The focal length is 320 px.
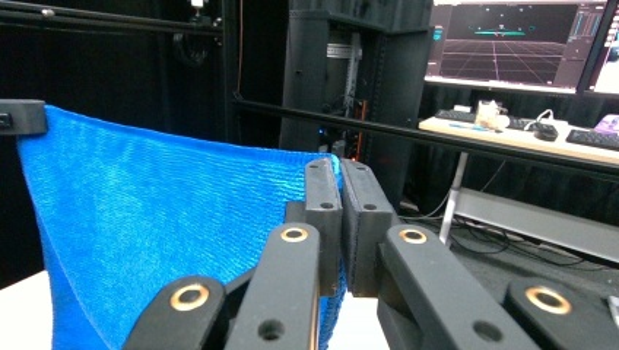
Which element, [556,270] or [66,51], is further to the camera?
[556,270]

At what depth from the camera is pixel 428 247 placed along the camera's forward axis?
67 mm

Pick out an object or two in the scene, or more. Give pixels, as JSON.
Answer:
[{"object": "towel", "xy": [159, 212]}]

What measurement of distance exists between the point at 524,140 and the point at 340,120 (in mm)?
604

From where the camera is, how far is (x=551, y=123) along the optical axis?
1.231 m

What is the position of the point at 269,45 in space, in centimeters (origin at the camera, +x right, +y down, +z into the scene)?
(-20.3, -66.0, 162.1)

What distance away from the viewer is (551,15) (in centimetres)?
120.3

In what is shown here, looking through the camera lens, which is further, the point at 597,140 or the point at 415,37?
the point at 415,37

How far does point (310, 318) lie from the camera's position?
49 millimetres

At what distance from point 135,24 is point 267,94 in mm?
692

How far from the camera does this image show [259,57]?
1.595 meters

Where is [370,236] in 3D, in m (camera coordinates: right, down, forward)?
(0.015, 0.015, 0.078)

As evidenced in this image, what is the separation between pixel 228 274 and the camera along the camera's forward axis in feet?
0.538

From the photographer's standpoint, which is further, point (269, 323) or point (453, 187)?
point (453, 187)

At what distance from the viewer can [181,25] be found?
1.299 m

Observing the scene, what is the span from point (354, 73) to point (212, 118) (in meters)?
0.986

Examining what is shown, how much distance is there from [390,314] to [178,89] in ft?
5.048

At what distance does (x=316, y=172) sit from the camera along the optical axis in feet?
0.326
